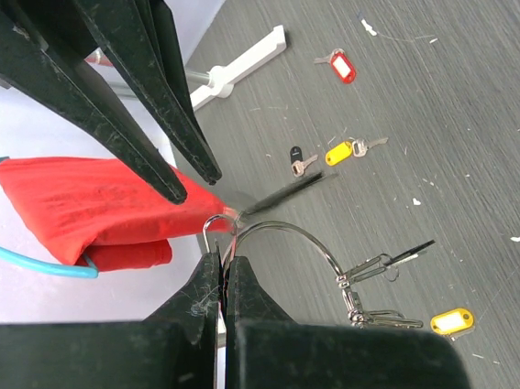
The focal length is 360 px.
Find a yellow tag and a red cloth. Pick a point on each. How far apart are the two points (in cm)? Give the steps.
Yellow tag: at (341, 151), depth ≈ 51.0 cm
Red cloth: at (91, 206), depth ≈ 45.0 cm
Offset across the image ≈ 34.3 cm
Depth offset = 51.0 − 45.0 = 6.0 cm
Straight-line distance = √(offset across the image² + depth offset²) = √(34.3² + 6.0²) = 34.8 cm
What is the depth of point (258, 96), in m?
0.65
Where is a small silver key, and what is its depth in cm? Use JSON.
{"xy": [298, 167], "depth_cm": 57.7}
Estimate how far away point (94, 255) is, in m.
0.38
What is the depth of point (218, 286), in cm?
10.6
